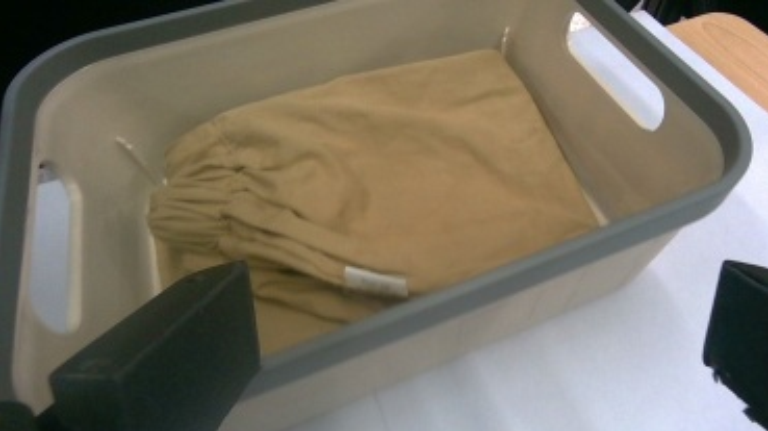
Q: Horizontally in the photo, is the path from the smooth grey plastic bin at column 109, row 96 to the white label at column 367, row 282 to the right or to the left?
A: right
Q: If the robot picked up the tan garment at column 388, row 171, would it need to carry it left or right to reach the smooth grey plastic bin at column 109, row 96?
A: left
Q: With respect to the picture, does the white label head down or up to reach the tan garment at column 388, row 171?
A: up
